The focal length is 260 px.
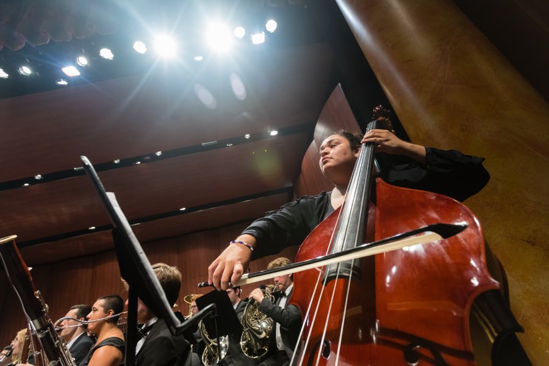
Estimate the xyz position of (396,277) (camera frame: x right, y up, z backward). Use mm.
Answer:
(294, -227, -632)

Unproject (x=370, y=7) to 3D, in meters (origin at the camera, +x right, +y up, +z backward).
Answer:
(0.71, 1.29, -1.93)

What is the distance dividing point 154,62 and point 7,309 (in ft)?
28.0

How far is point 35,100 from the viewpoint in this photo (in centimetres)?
322

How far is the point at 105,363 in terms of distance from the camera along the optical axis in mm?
1995

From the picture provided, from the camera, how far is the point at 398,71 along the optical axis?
66.0 inches

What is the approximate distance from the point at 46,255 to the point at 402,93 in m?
9.01

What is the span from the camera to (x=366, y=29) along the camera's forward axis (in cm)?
193

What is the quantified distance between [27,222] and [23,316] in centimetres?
345

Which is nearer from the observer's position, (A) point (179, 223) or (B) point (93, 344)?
(B) point (93, 344)

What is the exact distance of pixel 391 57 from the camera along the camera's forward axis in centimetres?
172

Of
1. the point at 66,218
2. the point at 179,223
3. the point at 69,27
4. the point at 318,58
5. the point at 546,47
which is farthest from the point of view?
the point at 179,223

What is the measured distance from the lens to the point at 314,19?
3057mm

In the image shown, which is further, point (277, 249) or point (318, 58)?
point (318, 58)

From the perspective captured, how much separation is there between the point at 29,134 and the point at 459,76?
16.1ft

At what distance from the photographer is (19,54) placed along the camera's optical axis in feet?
8.95

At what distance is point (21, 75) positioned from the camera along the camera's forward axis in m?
2.95

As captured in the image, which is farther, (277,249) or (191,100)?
(191,100)

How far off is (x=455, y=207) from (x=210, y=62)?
10.9 ft

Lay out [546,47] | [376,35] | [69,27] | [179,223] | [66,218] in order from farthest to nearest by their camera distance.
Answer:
[179,223]
[66,218]
[69,27]
[376,35]
[546,47]

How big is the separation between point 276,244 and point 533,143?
3.99ft

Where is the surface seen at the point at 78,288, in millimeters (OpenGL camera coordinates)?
(-5307, -2873, -7137)

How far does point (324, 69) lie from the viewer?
3646 millimetres
